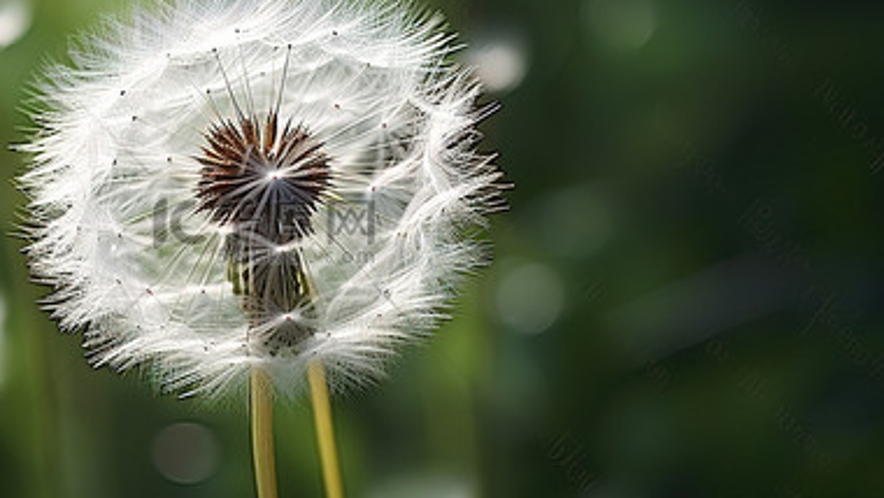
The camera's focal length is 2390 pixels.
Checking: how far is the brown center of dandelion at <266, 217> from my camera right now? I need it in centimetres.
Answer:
Approximately 21.3 centimetres
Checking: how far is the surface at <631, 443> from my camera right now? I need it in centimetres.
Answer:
Approximately 30.4 centimetres
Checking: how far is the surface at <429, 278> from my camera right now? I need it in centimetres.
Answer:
Approximately 21.4 centimetres
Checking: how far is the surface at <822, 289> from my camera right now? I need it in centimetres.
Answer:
Approximately 31.2 centimetres
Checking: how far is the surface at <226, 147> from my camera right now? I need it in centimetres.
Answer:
Approximately 22.1 centimetres
